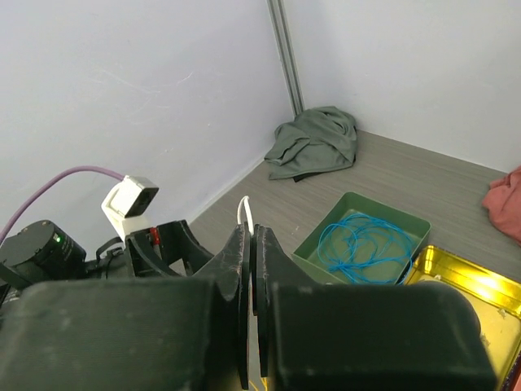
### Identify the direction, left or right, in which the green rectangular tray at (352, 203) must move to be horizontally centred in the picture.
left

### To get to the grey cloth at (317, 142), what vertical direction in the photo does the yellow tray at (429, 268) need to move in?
up

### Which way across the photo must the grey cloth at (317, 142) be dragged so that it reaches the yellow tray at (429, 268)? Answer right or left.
right

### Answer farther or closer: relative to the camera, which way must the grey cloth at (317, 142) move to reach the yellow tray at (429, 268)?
closer

